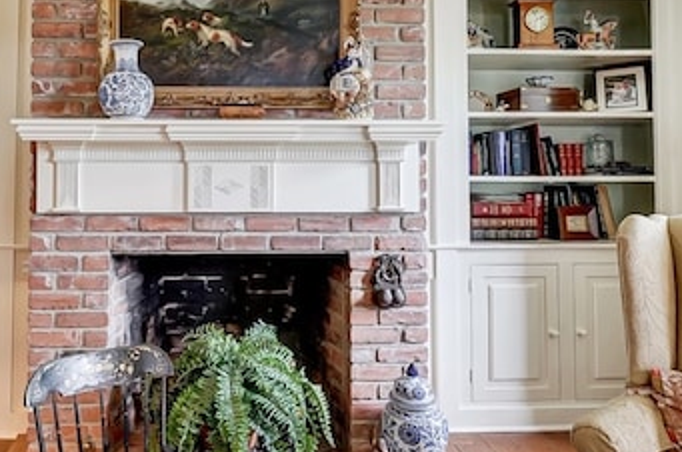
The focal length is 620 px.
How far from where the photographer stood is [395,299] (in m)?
2.65

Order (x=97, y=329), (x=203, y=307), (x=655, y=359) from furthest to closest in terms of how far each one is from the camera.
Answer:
(x=203, y=307), (x=97, y=329), (x=655, y=359)

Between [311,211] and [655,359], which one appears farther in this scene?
[311,211]

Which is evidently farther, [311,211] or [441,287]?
[441,287]

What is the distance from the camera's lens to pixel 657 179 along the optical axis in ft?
10.8

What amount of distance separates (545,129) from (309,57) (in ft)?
4.73

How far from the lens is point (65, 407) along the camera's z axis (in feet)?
8.18

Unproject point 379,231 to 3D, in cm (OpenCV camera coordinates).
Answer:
(14, 1, 265)

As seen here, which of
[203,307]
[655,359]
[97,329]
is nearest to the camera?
[655,359]

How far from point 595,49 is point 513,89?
1.31ft

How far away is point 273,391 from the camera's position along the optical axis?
210 centimetres

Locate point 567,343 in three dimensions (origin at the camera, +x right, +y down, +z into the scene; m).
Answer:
(1.02, 0.53, 3.24)

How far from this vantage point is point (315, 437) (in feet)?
7.39

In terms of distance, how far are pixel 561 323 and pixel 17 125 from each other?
2.60m

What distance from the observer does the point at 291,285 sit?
3.06 meters

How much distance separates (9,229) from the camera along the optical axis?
2.62 m

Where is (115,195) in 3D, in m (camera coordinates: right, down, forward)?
(-0.91, -0.12, 2.39)

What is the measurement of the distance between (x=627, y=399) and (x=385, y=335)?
95 centimetres

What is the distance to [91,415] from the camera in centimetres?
245

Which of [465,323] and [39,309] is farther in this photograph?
[465,323]

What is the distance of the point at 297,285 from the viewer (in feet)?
10.1

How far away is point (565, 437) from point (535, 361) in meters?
0.35

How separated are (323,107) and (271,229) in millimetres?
565
